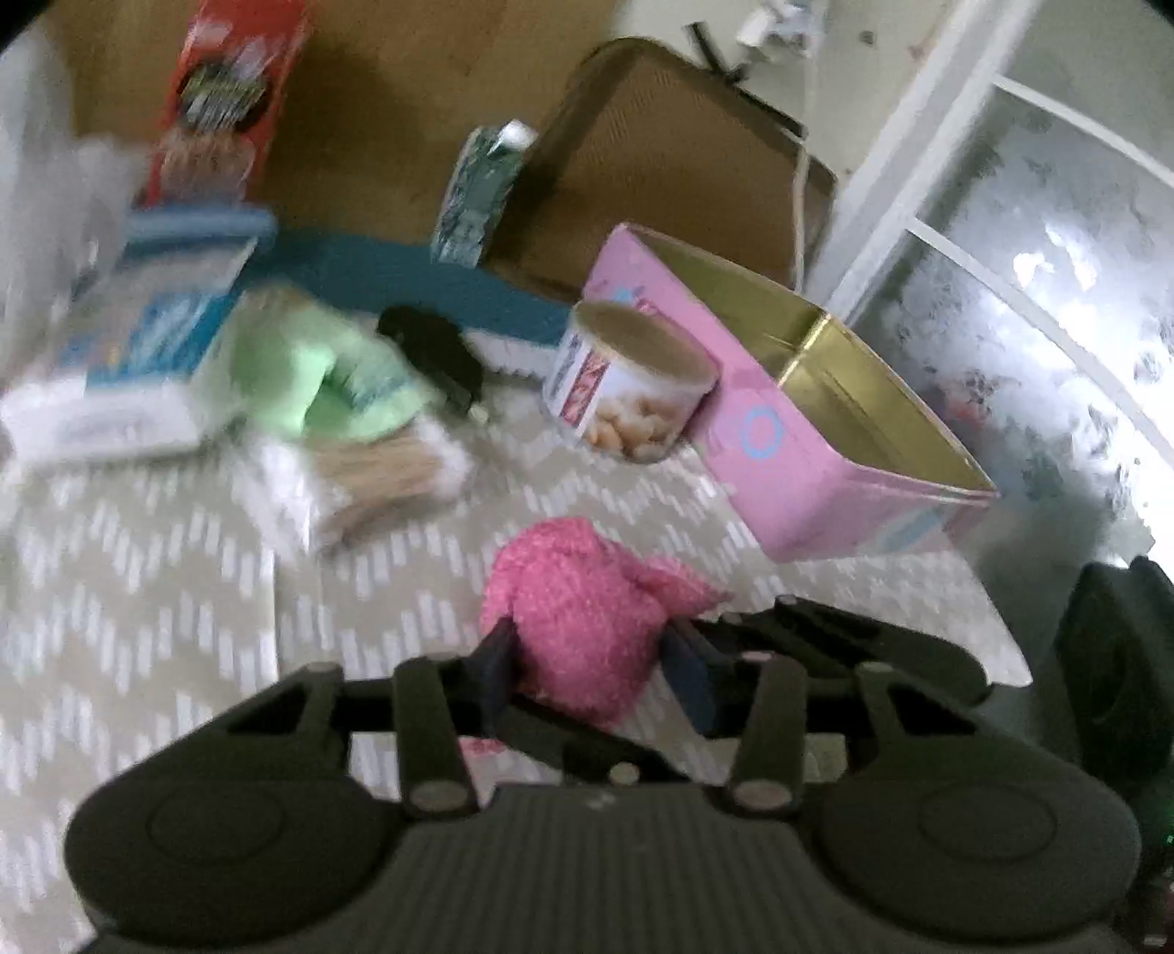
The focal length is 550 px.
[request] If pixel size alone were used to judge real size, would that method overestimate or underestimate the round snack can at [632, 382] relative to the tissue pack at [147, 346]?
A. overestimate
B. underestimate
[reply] B.
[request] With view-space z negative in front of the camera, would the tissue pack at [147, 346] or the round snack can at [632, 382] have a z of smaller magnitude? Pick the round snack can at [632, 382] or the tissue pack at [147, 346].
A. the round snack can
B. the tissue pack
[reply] B.
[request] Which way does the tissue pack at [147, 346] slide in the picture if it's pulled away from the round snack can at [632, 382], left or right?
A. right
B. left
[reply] B.
